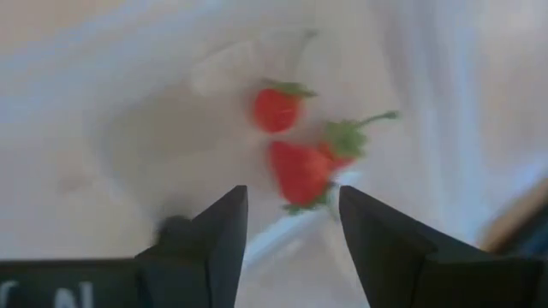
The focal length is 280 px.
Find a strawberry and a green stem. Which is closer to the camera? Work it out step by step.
Strawberry: pixel (276, 106), depth ≈ 14.4 cm
Green stem: pixel (390, 115), depth ≈ 18.7 cm
Depths: 14.4 < 18.7
Closer to the camera: strawberry
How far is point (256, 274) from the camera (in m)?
0.179
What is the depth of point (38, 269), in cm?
3.6
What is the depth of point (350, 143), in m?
0.178
